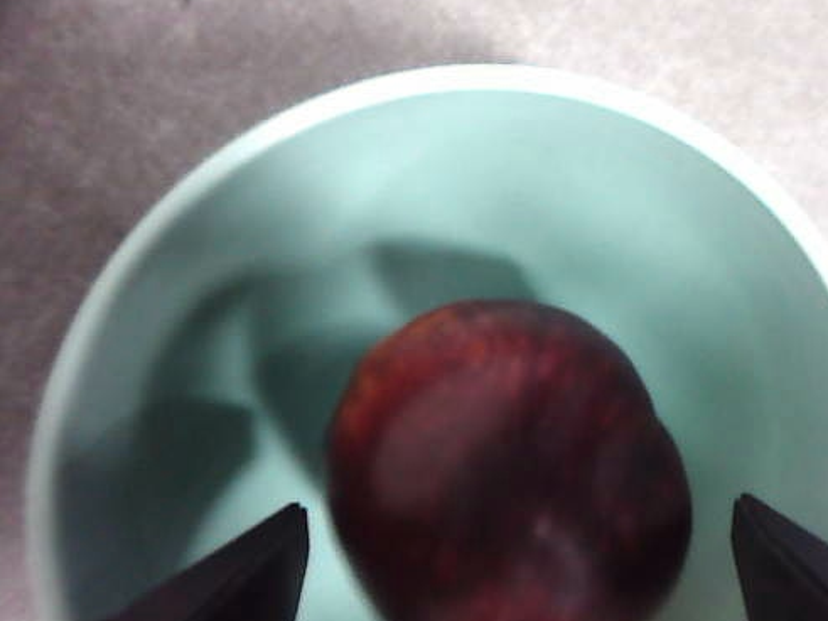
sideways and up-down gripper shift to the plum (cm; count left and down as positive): +0.3, -1.3
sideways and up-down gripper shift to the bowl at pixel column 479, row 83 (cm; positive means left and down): +0.7, -6.7
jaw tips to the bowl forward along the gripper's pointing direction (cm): 0.6
